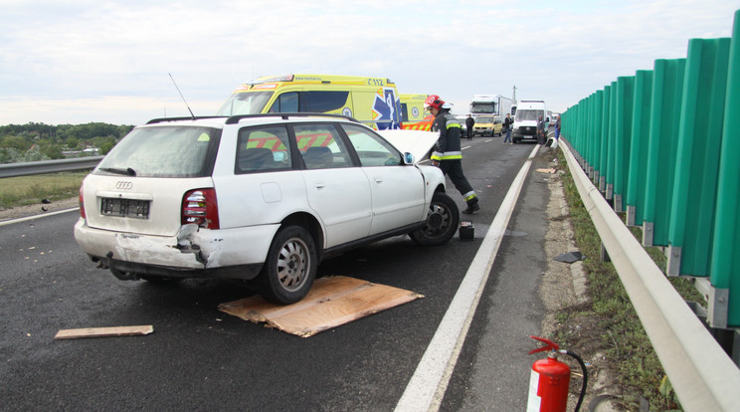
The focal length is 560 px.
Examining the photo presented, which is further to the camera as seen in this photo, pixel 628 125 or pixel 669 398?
pixel 628 125

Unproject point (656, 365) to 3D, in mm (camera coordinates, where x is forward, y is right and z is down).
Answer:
(3389, 1728, 961)

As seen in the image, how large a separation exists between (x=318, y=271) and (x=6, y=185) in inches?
465

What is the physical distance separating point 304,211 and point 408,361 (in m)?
1.62

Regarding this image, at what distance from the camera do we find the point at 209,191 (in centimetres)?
416

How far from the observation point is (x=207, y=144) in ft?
14.4

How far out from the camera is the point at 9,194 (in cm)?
1133

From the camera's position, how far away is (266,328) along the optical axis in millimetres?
4328

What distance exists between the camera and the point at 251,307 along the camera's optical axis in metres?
4.73

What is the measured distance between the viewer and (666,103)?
3605 mm

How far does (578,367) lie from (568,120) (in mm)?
18243

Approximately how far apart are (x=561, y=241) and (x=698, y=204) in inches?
180

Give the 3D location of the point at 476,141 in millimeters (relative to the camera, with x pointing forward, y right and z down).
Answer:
(37125, 7052, -4231)

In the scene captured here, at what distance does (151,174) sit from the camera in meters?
4.39

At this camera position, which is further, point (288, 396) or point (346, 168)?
point (346, 168)

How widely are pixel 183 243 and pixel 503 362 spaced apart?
241 cm

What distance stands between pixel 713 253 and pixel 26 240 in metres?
7.80

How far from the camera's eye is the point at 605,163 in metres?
6.90

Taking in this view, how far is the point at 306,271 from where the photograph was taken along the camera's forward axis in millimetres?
4863

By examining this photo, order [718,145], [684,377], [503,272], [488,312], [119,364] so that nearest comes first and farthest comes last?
[684,377] < [718,145] < [119,364] < [488,312] < [503,272]

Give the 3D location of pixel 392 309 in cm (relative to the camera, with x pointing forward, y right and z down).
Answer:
(475, 19, 87)

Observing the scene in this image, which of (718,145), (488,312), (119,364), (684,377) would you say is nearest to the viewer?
(684,377)

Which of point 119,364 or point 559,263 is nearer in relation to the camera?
point 119,364
